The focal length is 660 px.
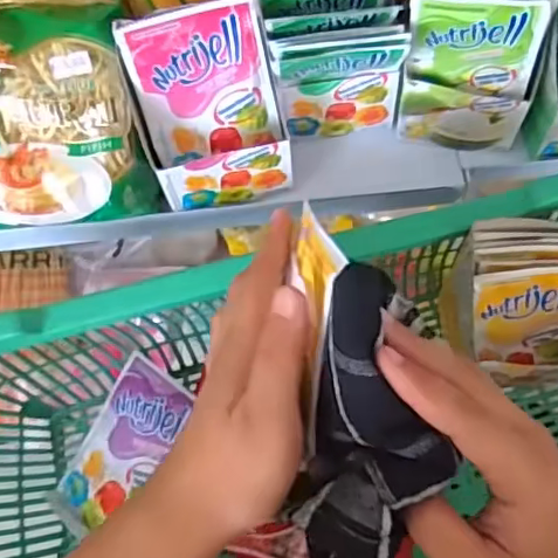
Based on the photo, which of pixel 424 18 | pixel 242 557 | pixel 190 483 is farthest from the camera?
pixel 242 557

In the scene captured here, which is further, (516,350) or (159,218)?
(159,218)

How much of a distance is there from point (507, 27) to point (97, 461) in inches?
14.54

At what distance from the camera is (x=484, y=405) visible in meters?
0.267

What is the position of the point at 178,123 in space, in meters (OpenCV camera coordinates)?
(-0.059, -0.095, 0.403)

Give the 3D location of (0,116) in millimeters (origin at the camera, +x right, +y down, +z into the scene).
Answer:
(-157, -95, 397)

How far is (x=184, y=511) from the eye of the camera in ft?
0.946

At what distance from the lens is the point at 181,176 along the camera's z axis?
0.400 metres

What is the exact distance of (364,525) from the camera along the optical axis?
270 mm

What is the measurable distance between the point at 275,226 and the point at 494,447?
153 millimetres

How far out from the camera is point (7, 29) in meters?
0.383

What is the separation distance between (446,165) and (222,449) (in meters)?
0.276

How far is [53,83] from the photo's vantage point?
39.1cm

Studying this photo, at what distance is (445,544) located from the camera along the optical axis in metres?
0.272

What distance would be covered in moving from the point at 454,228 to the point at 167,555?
0.733ft

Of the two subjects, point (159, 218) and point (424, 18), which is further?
point (159, 218)

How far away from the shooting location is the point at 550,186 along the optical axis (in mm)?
368

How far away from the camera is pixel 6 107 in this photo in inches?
15.57

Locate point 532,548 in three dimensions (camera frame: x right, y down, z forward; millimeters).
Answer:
(103, 107, 265)

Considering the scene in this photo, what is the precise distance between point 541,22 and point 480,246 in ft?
0.441

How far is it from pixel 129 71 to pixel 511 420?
0.894ft

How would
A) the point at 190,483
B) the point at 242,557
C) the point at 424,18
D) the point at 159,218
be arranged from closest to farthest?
the point at 190,483 < the point at 424,18 < the point at 242,557 < the point at 159,218

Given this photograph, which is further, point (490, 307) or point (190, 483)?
point (490, 307)
